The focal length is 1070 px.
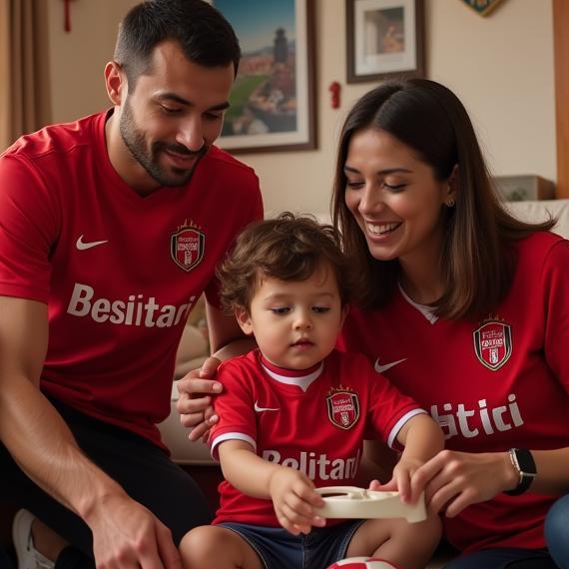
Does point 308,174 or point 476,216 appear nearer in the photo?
point 476,216

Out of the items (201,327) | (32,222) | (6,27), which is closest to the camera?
(32,222)

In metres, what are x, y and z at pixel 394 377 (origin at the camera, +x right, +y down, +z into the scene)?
(0.18, 0.16, 1.79)

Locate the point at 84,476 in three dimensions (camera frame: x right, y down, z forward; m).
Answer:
(-0.28, 0.27, 1.52)

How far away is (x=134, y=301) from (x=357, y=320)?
1.29 feet

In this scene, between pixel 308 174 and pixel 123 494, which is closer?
pixel 123 494

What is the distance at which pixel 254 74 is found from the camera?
462cm

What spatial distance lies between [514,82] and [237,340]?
2.52 metres

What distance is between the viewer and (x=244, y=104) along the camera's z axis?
4644 mm

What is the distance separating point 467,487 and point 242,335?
680 mm

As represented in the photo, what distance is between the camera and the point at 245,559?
5.33 feet

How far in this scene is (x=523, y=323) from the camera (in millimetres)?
1678

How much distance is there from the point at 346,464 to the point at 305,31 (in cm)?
310

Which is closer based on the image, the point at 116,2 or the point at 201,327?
the point at 201,327

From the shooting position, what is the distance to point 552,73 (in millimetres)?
4091

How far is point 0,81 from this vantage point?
13.8 feet

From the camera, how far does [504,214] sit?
1766 mm

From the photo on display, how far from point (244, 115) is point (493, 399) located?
315cm

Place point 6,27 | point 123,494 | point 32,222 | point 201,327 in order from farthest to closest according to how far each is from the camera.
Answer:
point 6,27 > point 201,327 > point 32,222 > point 123,494

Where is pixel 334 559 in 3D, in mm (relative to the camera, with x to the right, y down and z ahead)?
(80, 434, 1692)

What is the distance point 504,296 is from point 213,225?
563 mm

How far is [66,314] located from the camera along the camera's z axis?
1.87m

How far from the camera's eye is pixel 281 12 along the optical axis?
4.57m
